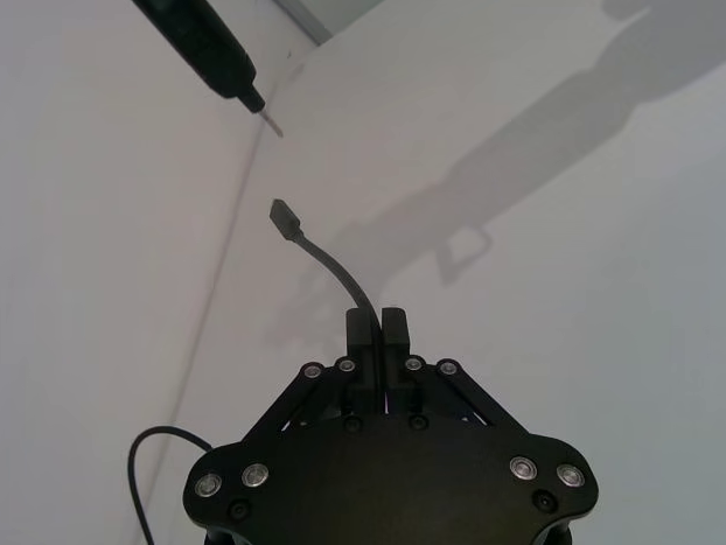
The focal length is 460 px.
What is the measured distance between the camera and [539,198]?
314 mm

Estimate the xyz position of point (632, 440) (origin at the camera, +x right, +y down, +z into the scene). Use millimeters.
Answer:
(131, 82, 223)

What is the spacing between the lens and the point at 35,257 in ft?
1.468

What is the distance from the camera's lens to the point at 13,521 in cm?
37.7

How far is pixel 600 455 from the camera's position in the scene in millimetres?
229

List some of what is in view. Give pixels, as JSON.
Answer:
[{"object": "cable", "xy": [330, 261]}]

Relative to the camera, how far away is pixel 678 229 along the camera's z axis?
0.815 feet

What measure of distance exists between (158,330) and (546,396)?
430mm

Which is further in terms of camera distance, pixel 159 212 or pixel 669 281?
pixel 159 212

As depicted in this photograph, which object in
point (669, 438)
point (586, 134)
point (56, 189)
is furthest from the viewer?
point (56, 189)

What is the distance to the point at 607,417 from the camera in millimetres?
234

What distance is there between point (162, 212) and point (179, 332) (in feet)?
0.504

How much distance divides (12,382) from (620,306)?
1.581ft

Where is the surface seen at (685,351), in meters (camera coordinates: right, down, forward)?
(0.158, 0.039, 0.224)

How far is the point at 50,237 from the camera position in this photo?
18.32 inches

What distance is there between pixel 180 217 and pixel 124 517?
0.343 metres

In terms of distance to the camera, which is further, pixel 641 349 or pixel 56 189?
pixel 56 189

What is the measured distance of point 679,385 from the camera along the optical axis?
8.67 inches
